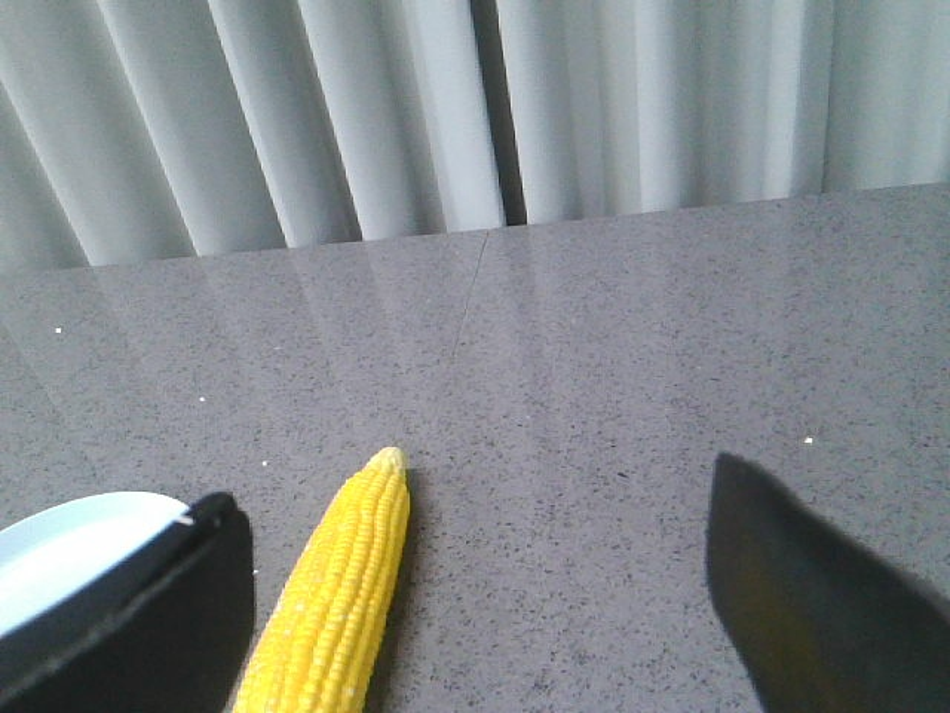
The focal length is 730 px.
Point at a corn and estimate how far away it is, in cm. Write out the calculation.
Location: (337, 599)
Endpoints: (292, 573), (392, 601)
Span in the image = √((392 − 292)² + (601 − 573)²) = 104 px
Physical span ≈ 4.9 cm
Depth = focal length × physical span / span in the image = 730 × 4.9 / 104 = 34.4 cm
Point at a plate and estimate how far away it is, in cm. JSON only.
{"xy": [58, 541], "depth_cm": 44.1}
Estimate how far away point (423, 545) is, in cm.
40.1
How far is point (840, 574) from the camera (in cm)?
8.3
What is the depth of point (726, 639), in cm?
32.5
